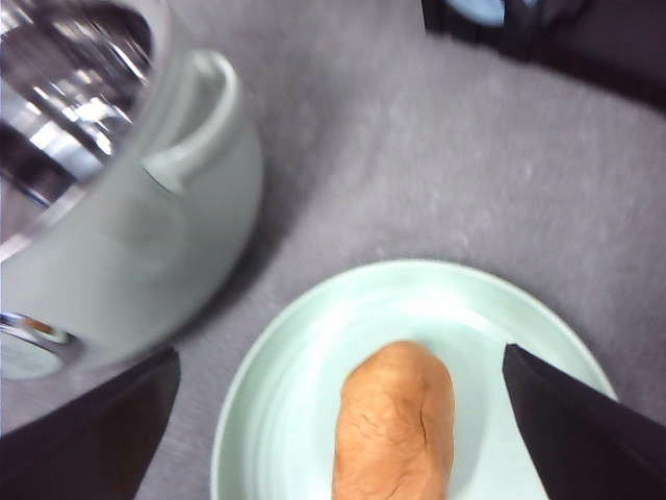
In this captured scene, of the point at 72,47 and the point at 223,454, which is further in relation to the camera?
the point at 72,47

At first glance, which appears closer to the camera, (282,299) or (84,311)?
(84,311)

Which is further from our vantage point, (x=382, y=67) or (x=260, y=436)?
(x=382, y=67)

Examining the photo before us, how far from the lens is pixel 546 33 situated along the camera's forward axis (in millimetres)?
327

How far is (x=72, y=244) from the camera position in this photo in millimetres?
216

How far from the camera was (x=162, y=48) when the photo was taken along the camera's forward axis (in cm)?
24.0

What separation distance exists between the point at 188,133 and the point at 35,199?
19.8 centimetres

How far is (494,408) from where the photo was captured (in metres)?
0.242

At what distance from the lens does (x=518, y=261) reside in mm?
280

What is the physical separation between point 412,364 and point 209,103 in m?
0.173

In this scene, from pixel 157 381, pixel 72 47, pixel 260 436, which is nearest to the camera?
pixel 157 381

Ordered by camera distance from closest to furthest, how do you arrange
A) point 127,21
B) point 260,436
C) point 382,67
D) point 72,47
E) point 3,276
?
point 3,276 < point 260,436 < point 127,21 < point 72,47 < point 382,67

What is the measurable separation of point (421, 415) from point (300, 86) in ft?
0.982

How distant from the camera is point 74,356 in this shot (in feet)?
0.861

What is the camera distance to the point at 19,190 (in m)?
0.363

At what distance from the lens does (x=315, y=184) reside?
0.349m

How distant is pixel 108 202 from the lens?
0.717 ft

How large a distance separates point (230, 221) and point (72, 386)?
0.167 meters

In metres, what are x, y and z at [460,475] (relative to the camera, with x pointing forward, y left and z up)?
(0.233, -0.058, -0.112)

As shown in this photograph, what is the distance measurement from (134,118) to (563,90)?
0.905ft

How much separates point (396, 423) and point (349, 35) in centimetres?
34.0

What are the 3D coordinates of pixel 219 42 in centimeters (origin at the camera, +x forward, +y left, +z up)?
(46.7, 12.1, 20.4)

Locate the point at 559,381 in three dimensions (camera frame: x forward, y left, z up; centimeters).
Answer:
(10.0, -4.6, -2.8)
